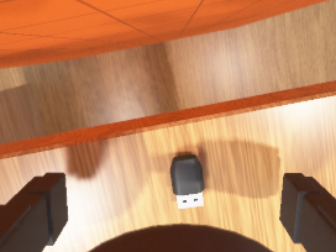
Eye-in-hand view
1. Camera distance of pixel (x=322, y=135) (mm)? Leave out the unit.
153
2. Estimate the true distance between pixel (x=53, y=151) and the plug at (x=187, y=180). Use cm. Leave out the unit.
7.3
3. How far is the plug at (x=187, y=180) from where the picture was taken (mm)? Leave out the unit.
151
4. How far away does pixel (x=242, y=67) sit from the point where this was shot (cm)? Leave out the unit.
91.7
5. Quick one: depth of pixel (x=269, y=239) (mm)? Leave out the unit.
171
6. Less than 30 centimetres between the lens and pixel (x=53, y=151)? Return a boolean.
True
